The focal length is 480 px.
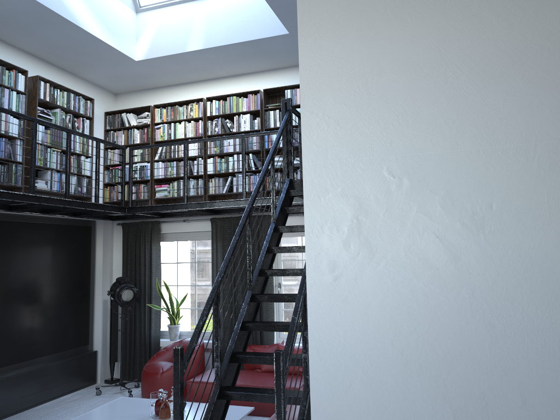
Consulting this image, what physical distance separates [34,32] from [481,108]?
5660mm

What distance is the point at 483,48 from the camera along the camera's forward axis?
5.86ft

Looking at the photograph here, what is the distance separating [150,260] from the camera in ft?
24.0

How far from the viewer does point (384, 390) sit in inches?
69.3

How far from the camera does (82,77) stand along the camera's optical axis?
23.8 ft

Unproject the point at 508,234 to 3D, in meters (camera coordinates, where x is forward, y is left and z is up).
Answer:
(1.69, -0.80, -0.15)

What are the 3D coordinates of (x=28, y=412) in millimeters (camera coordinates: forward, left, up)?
(5905, 3069, -2706)

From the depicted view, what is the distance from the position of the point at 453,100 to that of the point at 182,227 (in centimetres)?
600

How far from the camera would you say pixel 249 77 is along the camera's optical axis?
23.8 feet

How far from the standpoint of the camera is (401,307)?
1.78 m

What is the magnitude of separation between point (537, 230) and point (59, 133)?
20.1 ft

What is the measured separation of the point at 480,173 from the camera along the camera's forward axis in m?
1.74

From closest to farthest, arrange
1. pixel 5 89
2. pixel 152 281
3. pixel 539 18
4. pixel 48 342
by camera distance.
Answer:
pixel 539 18 < pixel 5 89 < pixel 48 342 < pixel 152 281

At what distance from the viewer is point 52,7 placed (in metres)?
5.28

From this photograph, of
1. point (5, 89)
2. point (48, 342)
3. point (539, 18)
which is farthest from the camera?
point (48, 342)

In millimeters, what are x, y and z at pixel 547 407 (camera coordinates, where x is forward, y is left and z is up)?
(1590, -879, -711)

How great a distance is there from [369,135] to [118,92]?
6.90 m

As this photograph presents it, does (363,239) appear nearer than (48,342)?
Yes

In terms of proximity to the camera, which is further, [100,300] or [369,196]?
[100,300]

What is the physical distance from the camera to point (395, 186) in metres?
1.83

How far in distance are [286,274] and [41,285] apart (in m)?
4.30

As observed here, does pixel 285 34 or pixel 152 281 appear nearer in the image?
pixel 285 34

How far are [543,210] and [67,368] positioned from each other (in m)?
6.75
